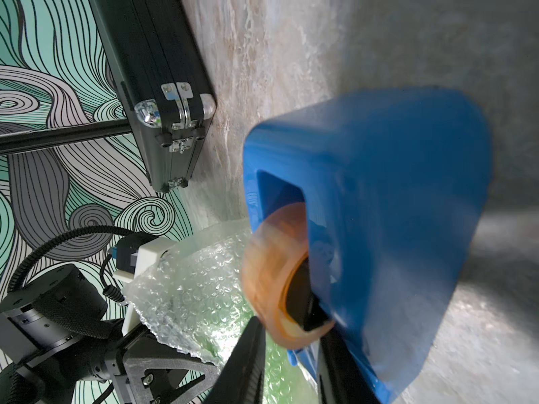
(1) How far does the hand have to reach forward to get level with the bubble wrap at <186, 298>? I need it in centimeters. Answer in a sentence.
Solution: The along-axis distance from the fingertips to the bubble wrap at <186, 298> works out to 6.4 centimeters.
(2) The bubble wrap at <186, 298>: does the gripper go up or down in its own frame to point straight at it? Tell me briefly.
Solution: Shift down.
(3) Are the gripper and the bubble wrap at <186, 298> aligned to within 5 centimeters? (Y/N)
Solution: N
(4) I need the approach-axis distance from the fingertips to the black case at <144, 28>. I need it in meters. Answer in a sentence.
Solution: The along-axis distance from the fingertips to the black case at <144, 28> works out to 0.154 meters.
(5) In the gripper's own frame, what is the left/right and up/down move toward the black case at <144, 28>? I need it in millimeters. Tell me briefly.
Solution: It's 114 millimeters to the left and 121 millimeters up.
